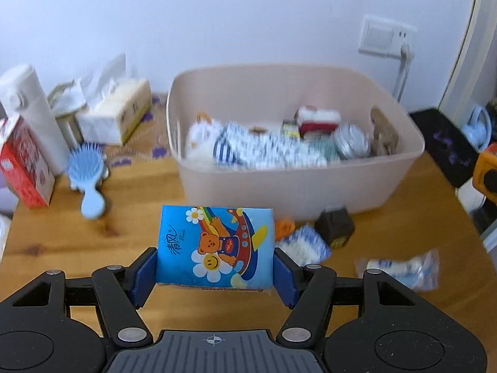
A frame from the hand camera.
To grasp the bear packet, the gripper must open about 3.9 centimetres.
The true length of the bear packet, not its pixel size, is 5.6 centimetres.
In camera coordinates, the hairbrush has a depth of 36.4 centimetres.
The distance between the camera and the beige bin comes out to 38.5 centimetres.
Along the camera's viewing axis, the bear packet is 13.1 centimetres out.
